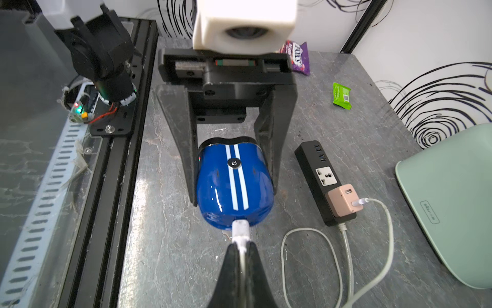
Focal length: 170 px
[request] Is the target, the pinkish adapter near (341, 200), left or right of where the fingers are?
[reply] Right
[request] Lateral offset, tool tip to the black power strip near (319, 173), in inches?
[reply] 6.0 in right
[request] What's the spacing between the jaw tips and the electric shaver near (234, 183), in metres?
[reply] 0.037 m
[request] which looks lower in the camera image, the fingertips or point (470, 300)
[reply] Point (470, 300)
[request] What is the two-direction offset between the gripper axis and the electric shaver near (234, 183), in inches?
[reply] 0.2 in left; 0.8 in up
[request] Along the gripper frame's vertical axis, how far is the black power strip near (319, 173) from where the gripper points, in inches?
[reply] 3.8 in down
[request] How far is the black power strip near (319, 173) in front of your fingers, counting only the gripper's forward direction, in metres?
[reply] 0.226 m
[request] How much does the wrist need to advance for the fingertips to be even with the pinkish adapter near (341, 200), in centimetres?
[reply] 15.4 cm
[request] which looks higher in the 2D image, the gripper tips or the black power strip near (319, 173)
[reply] The black power strip near (319, 173)
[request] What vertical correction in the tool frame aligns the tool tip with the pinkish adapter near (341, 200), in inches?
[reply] 3.9 in down
